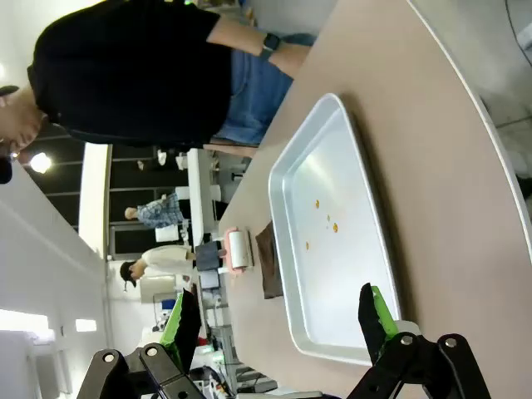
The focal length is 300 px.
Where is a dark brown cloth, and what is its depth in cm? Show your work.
Pixel: (272, 286)
Edges: (264, 229), (274, 297)
Apparent span = sqrt((274 - 264)**2 + (297 - 229)**2) = 69 px
Real span ~ 16.2 cm
Depth = focal length * real span / apparent span = 300 * 16.2 / 69 = 70.4 cm
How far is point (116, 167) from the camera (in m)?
4.91
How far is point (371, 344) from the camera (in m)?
0.11
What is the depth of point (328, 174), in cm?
44.5
